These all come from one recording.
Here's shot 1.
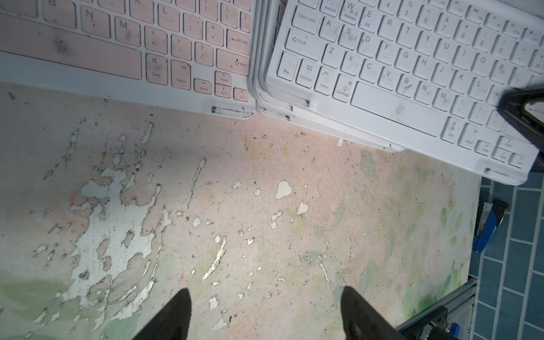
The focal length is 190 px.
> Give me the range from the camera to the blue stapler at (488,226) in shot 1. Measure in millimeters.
The blue stapler at (488,226) in shot 1 sits about 510 mm away.
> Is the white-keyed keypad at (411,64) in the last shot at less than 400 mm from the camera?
yes
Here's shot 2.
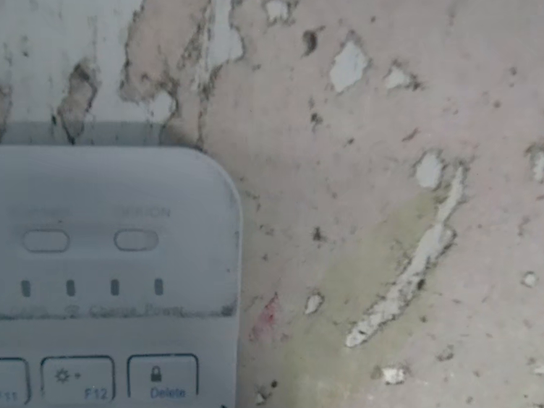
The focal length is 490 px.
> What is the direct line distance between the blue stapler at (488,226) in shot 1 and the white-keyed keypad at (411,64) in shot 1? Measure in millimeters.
About 614 mm, straight-line.
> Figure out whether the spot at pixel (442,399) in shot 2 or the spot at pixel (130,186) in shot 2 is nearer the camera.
That's the spot at pixel (130,186) in shot 2.
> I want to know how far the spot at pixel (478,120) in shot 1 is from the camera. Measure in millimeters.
Maybe 180 mm.
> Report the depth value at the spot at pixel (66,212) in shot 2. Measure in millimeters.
89 mm.
